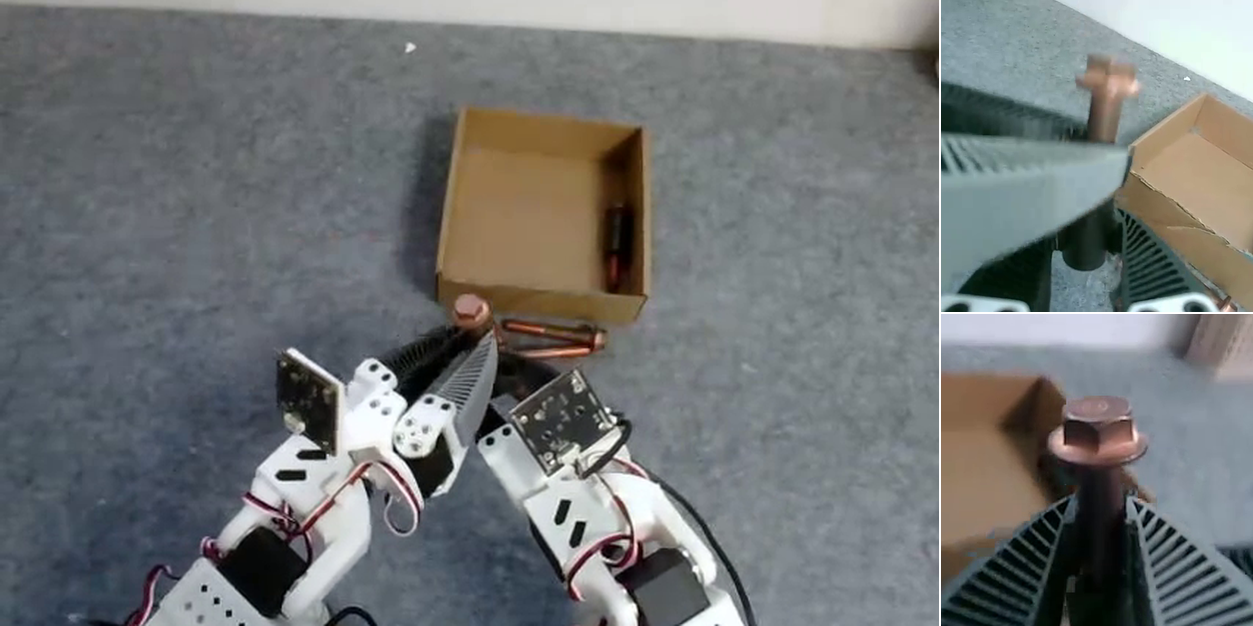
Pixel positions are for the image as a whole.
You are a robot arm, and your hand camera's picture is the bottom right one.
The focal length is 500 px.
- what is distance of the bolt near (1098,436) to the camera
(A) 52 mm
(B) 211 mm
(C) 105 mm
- C
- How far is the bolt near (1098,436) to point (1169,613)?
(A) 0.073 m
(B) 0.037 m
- B
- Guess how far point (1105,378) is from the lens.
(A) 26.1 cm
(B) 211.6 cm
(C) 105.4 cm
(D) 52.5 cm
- D
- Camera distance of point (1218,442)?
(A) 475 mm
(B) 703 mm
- A
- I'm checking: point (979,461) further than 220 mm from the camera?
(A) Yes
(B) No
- A
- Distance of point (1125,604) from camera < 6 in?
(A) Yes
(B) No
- A
